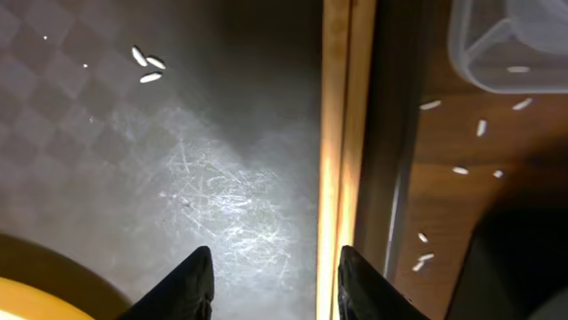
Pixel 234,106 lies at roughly 11.2 cm from the camera.
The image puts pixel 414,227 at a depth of 14.0 cm.
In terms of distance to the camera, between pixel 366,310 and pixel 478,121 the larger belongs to pixel 478,121.
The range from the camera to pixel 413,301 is 15.9 cm.
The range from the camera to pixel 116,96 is 10.9 cm.
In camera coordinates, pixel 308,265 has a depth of 14.4 cm.
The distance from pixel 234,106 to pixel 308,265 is 7.9 cm.
